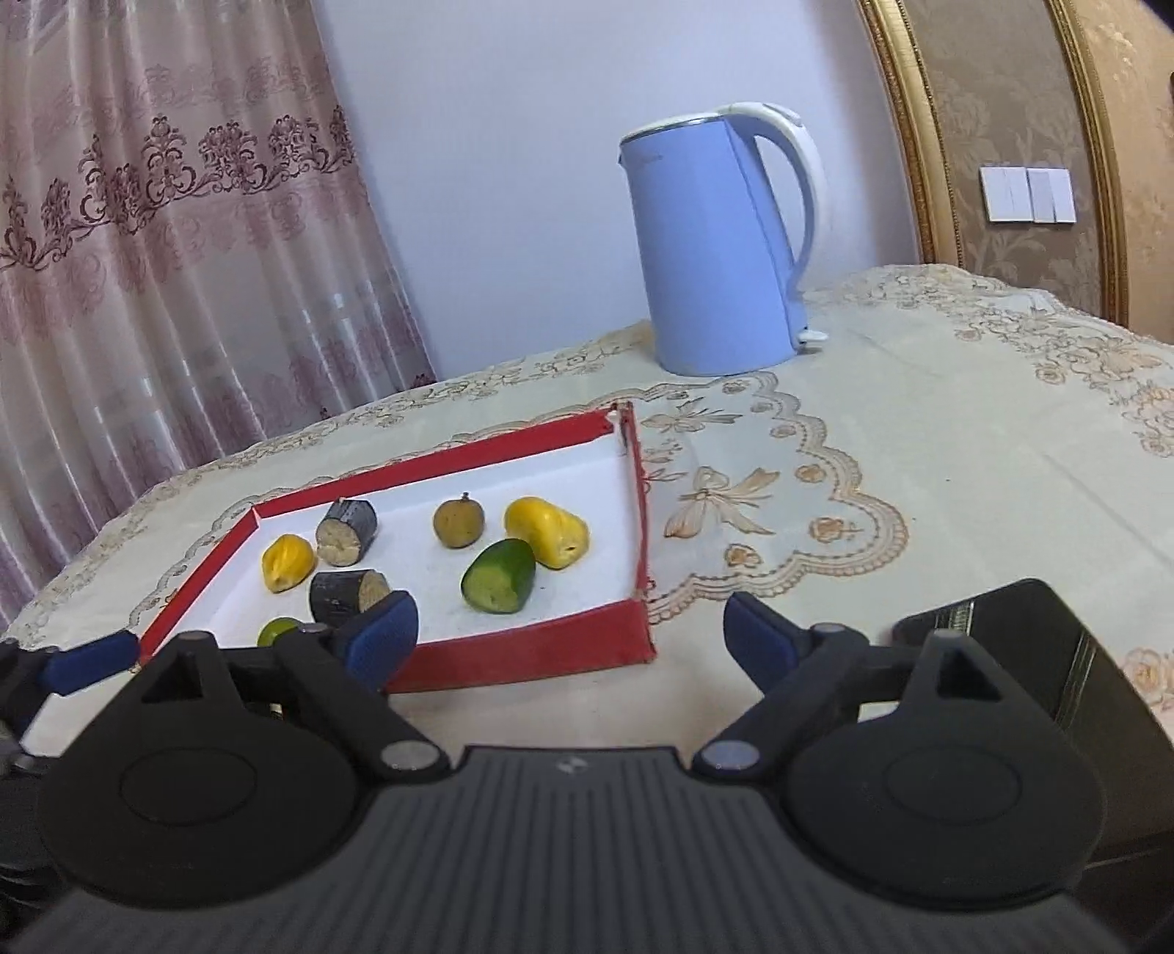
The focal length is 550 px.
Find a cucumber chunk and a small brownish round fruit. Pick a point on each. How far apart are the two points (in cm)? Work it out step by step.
Cucumber chunk: at (500, 577), depth ≈ 24.4 cm
Small brownish round fruit: at (458, 523), depth ≈ 31.7 cm
Gap across the image ≈ 3.8 cm
Depth gap = 31.7 - 24.4 = 7.3 cm
Total distance = √(gap across the image² + depth gap²) = √(3.8² + 7.3²) = 8.2 cm
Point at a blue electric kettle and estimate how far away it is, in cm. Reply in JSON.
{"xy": [722, 250], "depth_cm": 42.7}
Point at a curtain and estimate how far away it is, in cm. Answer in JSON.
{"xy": [169, 279], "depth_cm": 89.3}
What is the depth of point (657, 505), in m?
0.309
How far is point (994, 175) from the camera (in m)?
0.573
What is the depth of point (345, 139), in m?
1.206
